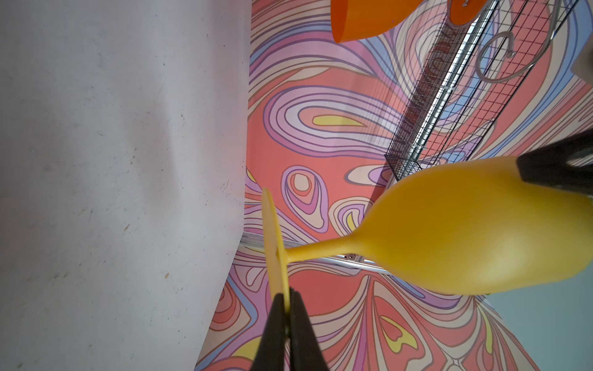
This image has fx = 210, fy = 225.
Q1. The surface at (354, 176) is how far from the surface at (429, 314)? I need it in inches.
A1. It's about 19.6 in.

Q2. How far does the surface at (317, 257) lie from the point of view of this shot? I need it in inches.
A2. About 4.7 in from the camera.

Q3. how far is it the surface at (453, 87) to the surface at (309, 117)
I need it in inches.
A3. Around 13.0 in.

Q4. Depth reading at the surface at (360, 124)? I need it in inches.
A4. Around 22.4 in.

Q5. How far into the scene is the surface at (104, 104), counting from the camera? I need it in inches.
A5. The depth is 5.6 in.

